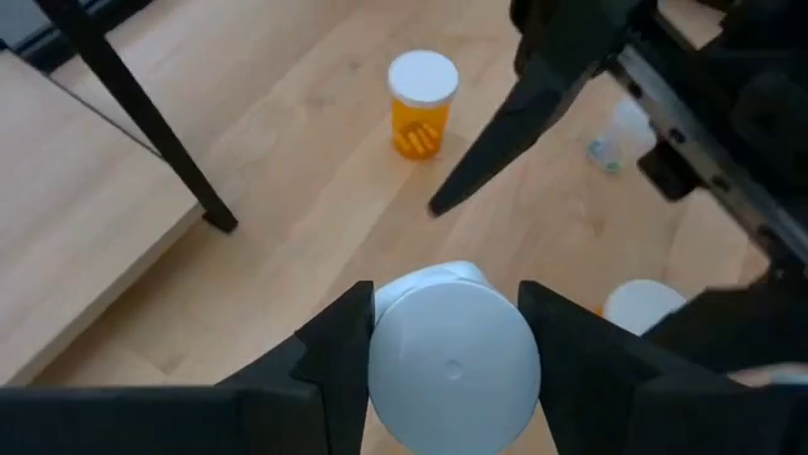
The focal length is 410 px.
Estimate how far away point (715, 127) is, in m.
0.117
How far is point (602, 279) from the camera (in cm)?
27.7
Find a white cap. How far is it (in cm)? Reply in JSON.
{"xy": [422, 75], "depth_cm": 26.0}
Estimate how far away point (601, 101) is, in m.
0.344
